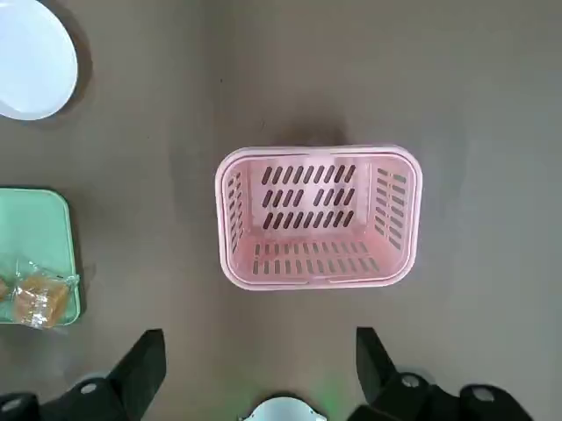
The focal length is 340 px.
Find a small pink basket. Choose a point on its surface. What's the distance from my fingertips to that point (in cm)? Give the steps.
Where the fingertips would meet: at (263, 331), depth: about 15.6 cm
Small pink basket: at (313, 217), depth: about 61.6 cm
Ahead = object depth - fingertip depth = 61.6 - 15.6 = 46.0 cm
Right of the fingertips: about 6.4 cm
Down from the fingertips: about -4.6 cm
Distance = sqrt(ahead^2 + right^2 + down^2) = sqrt(46.0^2 + 6.4^2 + (-4.6)^2) = 46.7 cm
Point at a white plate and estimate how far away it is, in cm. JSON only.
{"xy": [38, 53], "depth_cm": 53.1}
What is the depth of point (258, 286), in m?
0.475
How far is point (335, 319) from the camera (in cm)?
67.1
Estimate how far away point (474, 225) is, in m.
0.625
